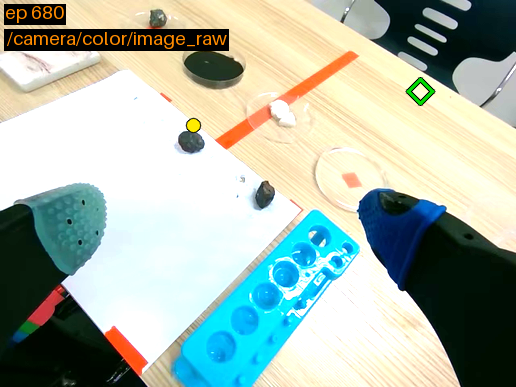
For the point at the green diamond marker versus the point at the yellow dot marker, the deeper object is the point at the green diamond marker.
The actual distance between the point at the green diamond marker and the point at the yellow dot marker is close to 14.9 inches.
